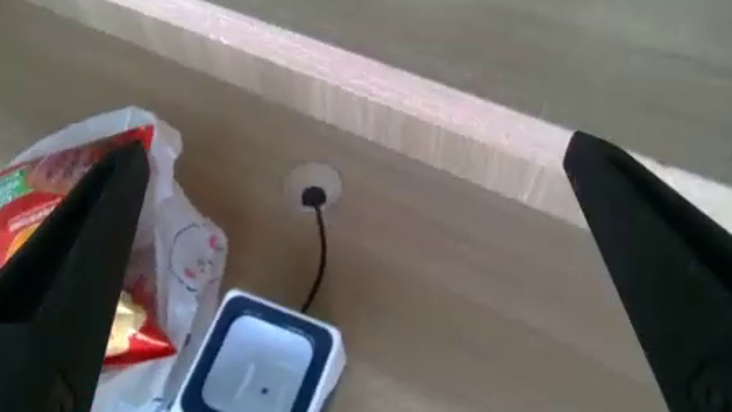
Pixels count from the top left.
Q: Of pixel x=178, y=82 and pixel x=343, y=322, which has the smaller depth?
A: pixel x=343, y=322
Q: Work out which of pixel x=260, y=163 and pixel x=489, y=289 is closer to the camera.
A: pixel x=489, y=289
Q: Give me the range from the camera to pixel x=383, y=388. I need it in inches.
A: 17.2 inches
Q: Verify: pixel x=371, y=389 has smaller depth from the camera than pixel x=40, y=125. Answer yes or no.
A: yes
